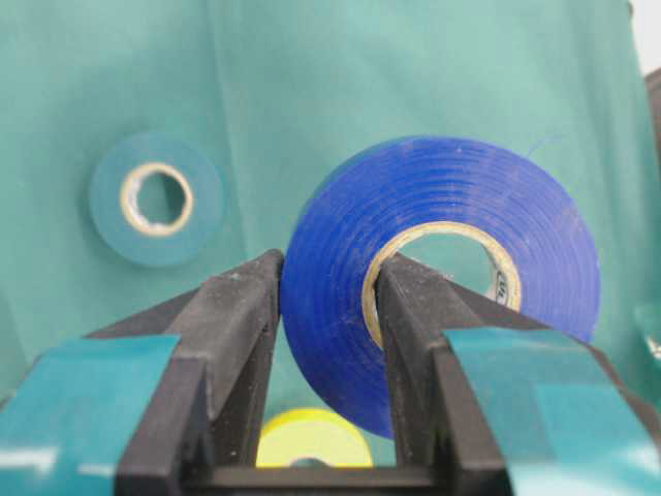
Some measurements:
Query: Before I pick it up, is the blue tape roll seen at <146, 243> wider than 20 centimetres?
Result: nope
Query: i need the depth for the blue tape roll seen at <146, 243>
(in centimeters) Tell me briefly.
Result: The blue tape roll seen at <146, 243> sits about 36.2 centimetres away.
